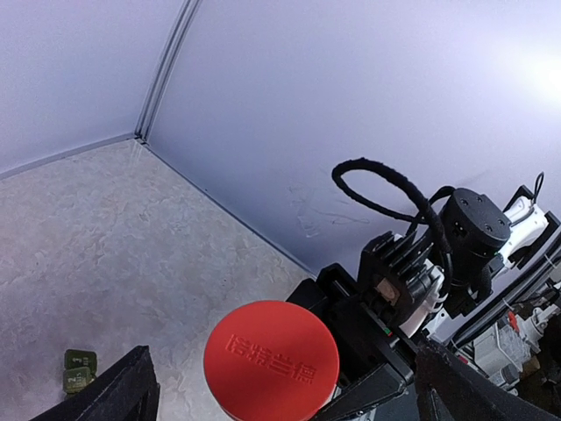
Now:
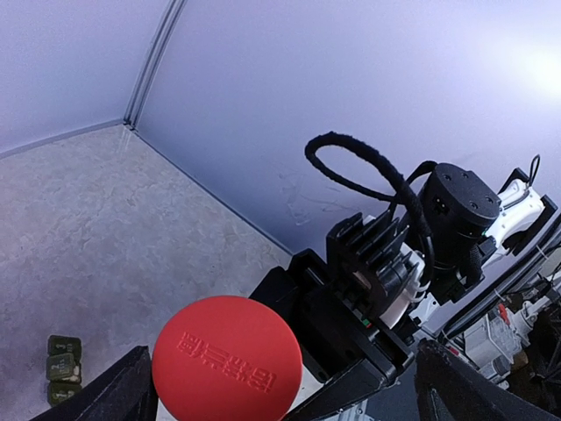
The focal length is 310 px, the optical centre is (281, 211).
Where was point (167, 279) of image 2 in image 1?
[180, 293]
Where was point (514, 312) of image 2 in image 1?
[524, 319]
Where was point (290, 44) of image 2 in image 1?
[298, 58]
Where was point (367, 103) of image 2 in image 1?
[375, 116]
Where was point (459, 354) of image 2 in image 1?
[468, 363]
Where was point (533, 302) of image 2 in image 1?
[543, 308]
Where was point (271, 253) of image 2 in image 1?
[281, 266]
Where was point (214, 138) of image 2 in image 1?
[224, 152]
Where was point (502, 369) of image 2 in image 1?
[511, 378]
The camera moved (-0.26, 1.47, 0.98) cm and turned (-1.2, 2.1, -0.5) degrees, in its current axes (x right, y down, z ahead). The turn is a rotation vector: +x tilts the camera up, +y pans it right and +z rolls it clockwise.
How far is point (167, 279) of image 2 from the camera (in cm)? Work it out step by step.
Match in image 1: (180, 293)
Lens distortion: too large to triangulate
Estimated depth ≈ 45.8 cm
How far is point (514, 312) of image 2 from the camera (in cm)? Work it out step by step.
Match in image 1: (524, 319)
Lens distortion: too large to triangulate
Estimated depth ≈ 105.0 cm
